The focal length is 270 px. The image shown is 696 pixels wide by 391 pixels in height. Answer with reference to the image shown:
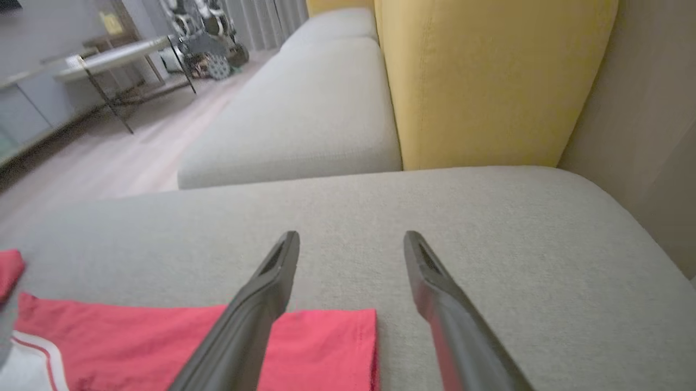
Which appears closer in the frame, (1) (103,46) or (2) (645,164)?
(2) (645,164)

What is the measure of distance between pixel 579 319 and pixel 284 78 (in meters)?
1.024

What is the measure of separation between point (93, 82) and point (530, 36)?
290.9 centimetres

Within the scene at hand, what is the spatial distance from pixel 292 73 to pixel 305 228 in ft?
2.731

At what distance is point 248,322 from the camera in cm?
7.1

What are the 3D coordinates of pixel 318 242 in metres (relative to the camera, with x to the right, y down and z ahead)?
(-0.039, 0.031, 0.343)

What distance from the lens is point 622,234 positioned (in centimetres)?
30.7

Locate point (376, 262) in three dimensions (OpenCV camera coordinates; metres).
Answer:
(0.031, 0.051, 0.308)

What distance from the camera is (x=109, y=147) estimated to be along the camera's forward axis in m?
1.735

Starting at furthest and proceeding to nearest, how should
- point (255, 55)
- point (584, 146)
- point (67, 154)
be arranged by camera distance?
point (255, 55), point (67, 154), point (584, 146)

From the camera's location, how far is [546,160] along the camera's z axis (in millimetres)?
518

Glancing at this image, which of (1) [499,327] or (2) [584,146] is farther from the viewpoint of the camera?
(2) [584,146]

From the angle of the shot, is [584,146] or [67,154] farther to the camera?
[67,154]

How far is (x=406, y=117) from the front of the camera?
1.762 feet

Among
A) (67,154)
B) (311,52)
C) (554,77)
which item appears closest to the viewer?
(554,77)

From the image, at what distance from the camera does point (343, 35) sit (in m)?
1.395

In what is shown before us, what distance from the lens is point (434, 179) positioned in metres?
0.425

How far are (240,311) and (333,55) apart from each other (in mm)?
1227

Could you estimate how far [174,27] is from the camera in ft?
9.102

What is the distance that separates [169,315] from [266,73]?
105.4 centimetres

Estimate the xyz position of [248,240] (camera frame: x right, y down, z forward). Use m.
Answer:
(-0.136, 0.031, 0.365)

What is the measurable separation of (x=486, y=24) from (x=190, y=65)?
3119 millimetres

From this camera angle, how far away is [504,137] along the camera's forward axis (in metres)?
0.488
